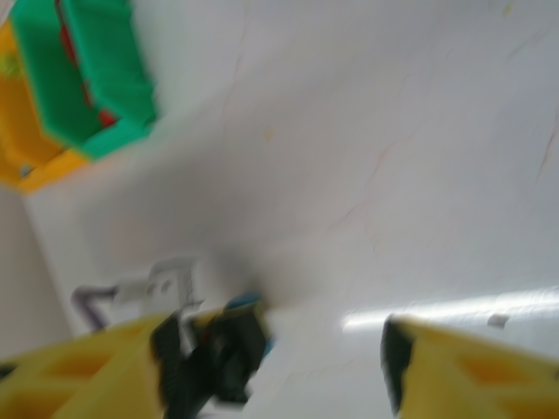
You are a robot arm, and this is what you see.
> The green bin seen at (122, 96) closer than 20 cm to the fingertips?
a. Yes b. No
b.
